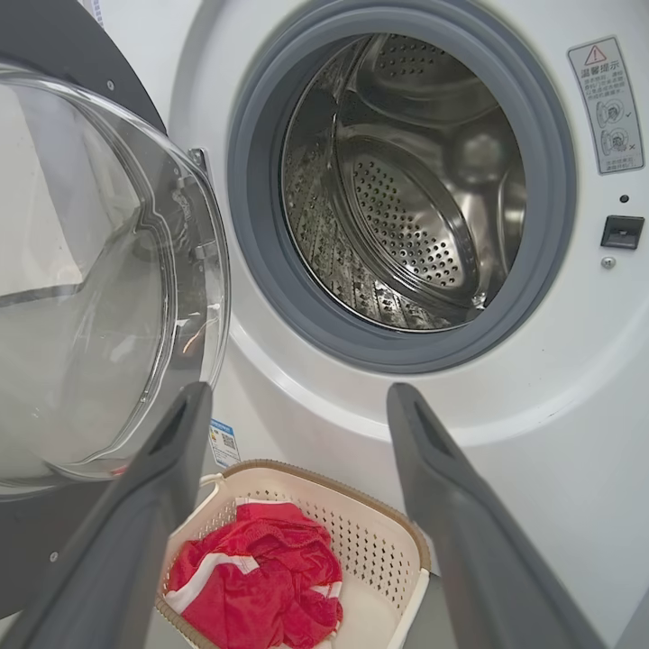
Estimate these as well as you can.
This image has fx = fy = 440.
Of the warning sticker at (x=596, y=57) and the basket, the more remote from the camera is the basket.
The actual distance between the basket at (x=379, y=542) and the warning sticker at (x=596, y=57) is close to 48.4 centimeters.
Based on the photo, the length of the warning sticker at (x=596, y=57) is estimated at 8.0 centimeters.
